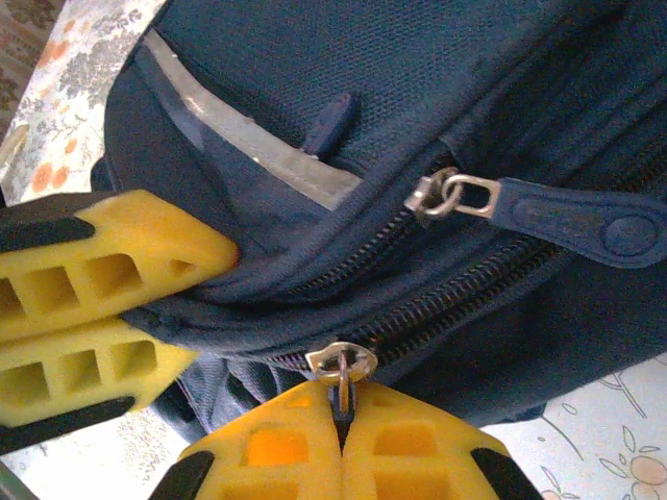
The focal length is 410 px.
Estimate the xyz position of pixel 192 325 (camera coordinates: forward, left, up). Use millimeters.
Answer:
(99, 35, -18)

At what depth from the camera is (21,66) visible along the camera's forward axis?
2.028 feet

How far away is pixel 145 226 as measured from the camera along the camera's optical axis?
96 mm

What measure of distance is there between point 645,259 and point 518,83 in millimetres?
41

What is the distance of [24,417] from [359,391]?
3.18 inches

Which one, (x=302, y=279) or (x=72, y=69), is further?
(x=72, y=69)

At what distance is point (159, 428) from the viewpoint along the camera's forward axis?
29.9cm

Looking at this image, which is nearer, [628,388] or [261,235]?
[261,235]

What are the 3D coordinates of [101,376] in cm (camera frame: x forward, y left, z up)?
(10.1, 5.9, -3.2)

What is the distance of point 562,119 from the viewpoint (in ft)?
0.296

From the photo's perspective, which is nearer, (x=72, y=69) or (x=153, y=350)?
(x=153, y=350)

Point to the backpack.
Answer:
(417,84)

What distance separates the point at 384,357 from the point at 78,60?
2.014ft

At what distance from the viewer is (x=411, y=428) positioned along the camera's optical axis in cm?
7.1

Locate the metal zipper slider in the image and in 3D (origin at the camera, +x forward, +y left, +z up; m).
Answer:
(343, 360), at (0.078, -0.001, -0.021)

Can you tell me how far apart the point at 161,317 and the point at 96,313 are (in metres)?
0.015

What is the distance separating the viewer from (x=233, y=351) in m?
0.094

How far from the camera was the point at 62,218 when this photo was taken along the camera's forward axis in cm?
8.8

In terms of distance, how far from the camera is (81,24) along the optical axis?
545 mm
